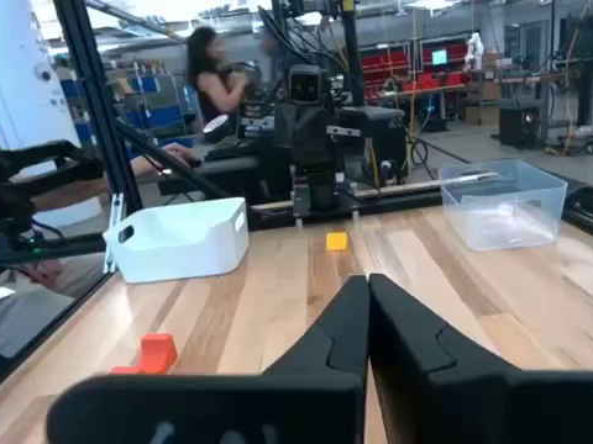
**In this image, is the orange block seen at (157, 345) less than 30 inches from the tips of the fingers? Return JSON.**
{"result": true}

